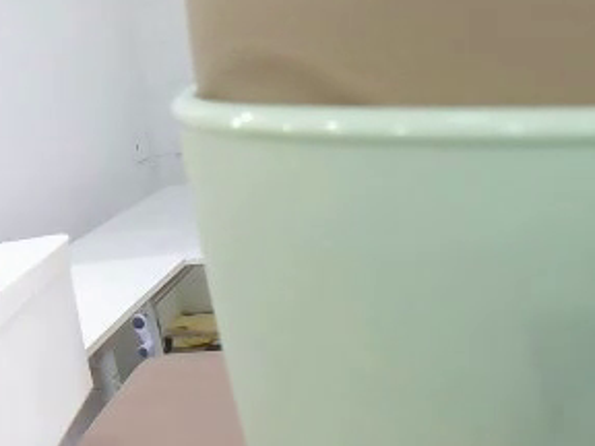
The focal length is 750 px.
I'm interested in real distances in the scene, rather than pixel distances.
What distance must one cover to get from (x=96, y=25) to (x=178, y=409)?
255.7 cm

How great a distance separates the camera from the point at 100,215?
295.2 cm

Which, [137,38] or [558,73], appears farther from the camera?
[137,38]

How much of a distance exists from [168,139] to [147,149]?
11.0 centimetres

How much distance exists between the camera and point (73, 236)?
2714mm

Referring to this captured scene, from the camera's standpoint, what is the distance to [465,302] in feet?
0.199

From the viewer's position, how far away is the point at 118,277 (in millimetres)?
1517

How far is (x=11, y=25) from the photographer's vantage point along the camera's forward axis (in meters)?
2.364

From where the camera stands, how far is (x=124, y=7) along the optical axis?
3.364 meters

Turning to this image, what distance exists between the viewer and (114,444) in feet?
2.584

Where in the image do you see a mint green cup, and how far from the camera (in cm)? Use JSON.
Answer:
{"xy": [505, 399], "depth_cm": 6.3}

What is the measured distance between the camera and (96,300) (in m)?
1.373

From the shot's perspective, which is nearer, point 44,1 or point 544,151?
point 544,151

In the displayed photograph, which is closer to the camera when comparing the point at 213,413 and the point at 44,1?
the point at 213,413

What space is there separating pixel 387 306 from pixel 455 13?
0.025 meters

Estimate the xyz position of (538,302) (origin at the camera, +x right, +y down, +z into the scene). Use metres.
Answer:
(0.020, 0.007, 0.059)

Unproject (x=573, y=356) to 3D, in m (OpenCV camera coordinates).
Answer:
(0.023, 0.011, 0.060)
